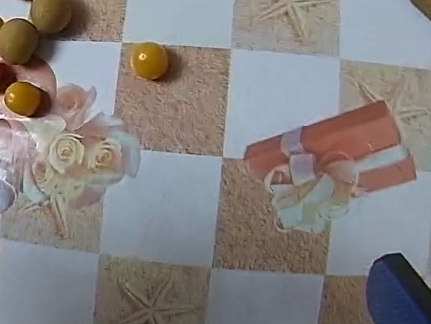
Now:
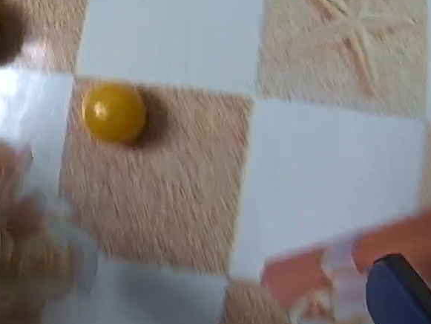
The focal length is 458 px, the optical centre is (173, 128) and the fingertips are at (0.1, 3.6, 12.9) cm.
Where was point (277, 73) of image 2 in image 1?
[244, 34]
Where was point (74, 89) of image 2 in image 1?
[122, 51]
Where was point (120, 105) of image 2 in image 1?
[153, 55]
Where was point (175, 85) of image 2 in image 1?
[184, 44]
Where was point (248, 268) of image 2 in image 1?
[236, 153]
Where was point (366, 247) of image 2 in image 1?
[309, 137]
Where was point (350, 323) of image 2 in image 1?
[305, 186]
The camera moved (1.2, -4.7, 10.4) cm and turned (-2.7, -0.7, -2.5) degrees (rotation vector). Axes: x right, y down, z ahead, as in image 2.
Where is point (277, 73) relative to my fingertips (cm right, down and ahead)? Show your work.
Match in image 1: (244, 34)
Lens distortion: small
Without the rotation = (244, 34) rotated by (2.7, 0.7, 2.5) degrees = (255, 14)
Parallax in y = 14 - 73 = -59 px
Pixels from centre = 14 - 128 = -114 px
Depth = (focal length * move down - pixels from centre * move ahead) / parallax = (458 * (-4.7) - (-114) * 10.4) / (-59) = (-2152.6 - (-1185.6)) / (-59) = -967 / (-59) = 16.4 cm
Right of the camera = (x - centre x) * depth / focal length = (277 - 173) * 16.4 / 458 = 3.7 cm
Down from the camera = (y - centre y) * depth / focal length = (73 - 128) * 16.4 / 458 = -2.0 cm
From the fingertips = (right, down, depth) - fingertips = (3.7, -2.0, 16.4) - (0.1, 3.6, 12.9) = (3.6, -5.6, 3.5) cm
Is that point where the fingertips would close? no
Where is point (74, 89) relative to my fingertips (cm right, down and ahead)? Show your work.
Match in image 1: (122, 51)
Lens distortion: small
Without the rotation = (122, 51) rotated by (2.7, 0.7, 2.5) degrees = (131, 27)
Parallax in y = 27 - 89 = -62 px
Pixels from centre = 27 - 128 = -101 px
Depth = (focal length * move down - pixels from centre * move ahead) / parallax = (458 * (-4.7) - (-101) * 10.4) / (-62) = (-2152.6 - (-1050.4)) / (-62) = -1102.2 / (-62) = 17.8 cm
Right of the camera = (x - centre x) * depth / focal length = (74 - 173) * 17.8 / 458 = -3.8 cm
Down from the camera = (y - centre y) * depth / focal length = (89 - 128) * 17.8 / 458 = -1.5 cm
From the fingertips = (right, down, depth) - fingertips = (-3.8, -1.5, 17.8) - (0.1, 3.6, 12.9) = (-3.9, -5.1, 4.9) cm
Is that point where the fingertips would close? no
